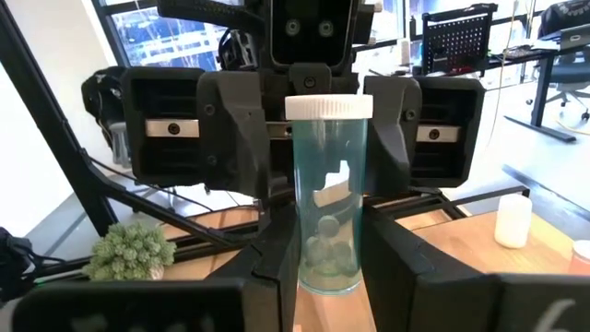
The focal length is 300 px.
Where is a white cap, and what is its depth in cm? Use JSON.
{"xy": [310, 106], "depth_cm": 8.4}
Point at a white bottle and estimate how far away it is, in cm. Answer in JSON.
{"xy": [514, 208], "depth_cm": 34.9}
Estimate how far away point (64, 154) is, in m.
0.54
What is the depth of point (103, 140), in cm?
294.7
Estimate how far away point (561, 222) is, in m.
1.69
